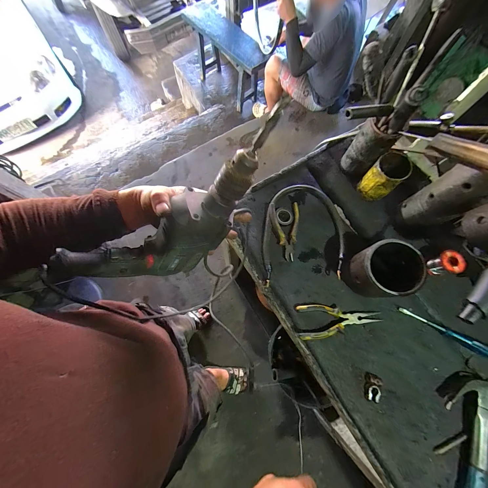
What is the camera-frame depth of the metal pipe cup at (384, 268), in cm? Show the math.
Opposite edges: (341, 273), (427, 273)
True size across the view ≈ 18.9 cm
Size in pixels = 427 - 341 = 86 px
Focal length ≈ 230 px
Distance from the camera = focal length · true size / size in pixels = 230 · 18.9 / 86 = 50.5 cm
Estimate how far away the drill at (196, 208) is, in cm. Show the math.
Opposite edges: (47, 266), (289, 100)
True size across the view ≈ 40.6 cm
Size in pixels = √((289 - 47)² + (266 - 100)²) = 293 px
Distance from the camera = focal length · true size / size in pixels = 230 · 40.6 / 293 = 31.9 cm
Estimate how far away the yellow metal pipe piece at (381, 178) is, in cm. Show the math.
Opposite edges: (361, 195), (407, 156)
True size across the view ≈ 15.0 cm
Size in pixels = √((407 - 361)² + (195 - 156)²) = 60 px
Distance from the camera = focal length · true size / size in pixels = 230 · 15.0 / 60 = 57.5 cm
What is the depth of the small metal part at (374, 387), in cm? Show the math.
Opposite edges: (373, 373), (371, 401)
True size across the view ≈ 6.0 cm
Size in pixels = √((373 - 371)² + (401 - 373)²) = 28 px
Distance from the camera = focal length · true size / size in pixels = 230 · 6.0 / 28 = 49.3 cm
